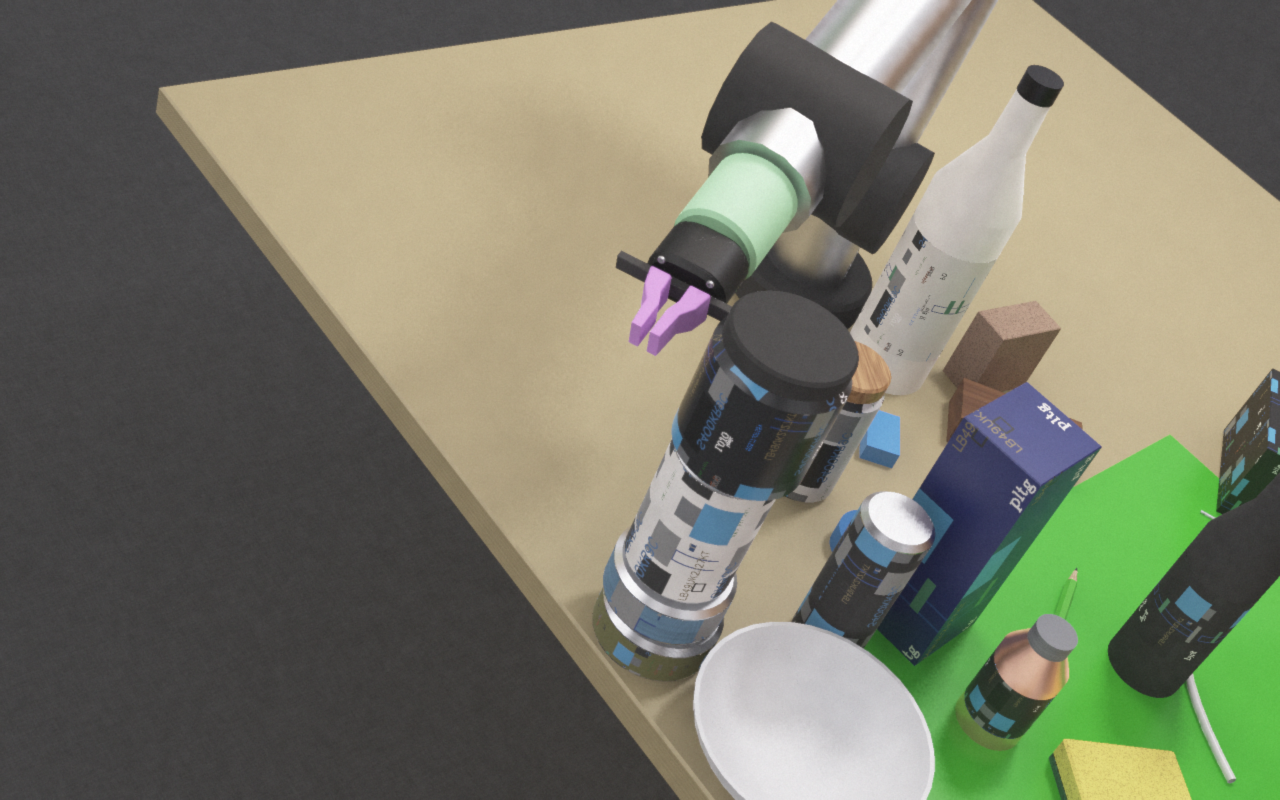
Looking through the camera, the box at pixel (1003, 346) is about 136.2 centimeters away.
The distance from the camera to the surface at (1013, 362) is 139.4 centimeters.
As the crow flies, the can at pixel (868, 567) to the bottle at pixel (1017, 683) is 13.1 centimeters.
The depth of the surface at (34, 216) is 210.3 centimeters.
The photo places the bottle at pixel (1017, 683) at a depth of 108.1 centimeters.
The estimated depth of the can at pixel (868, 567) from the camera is 106.1 centimeters.
